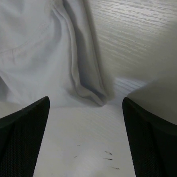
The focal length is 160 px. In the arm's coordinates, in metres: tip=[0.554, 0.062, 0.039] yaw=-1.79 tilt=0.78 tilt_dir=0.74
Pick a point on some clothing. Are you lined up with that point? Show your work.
Clothing: at (32, 44)
Where the gripper would land if lowered straight down: (91, 96)
Offset right in the picture ≈ -0.096 m
Offset up in the picture ≈ 0.036 m
Picture right, in the arm's axes = (cos(yaw), sin(yaw)) = (cos(-1.79), sin(-1.79)) = (-0.217, -0.976)
Picture up, in the arm's axes = (-sin(yaw), cos(yaw)) = (0.976, -0.217)
Move = offset right × picture right + offset up × picture up = -0.096 × (-0.217, -0.976) + 0.036 × (0.976, -0.217) = (0.056, 0.086) m
New position = tip + move = (0.554, 0.062) + (0.056, 0.086) = (0.610, 0.148) m
Length of the move = √(0.056² + 0.086²) = 0.103 m
Lined up (within 0.02 m)? 0.103 ≥ 0.02, so no
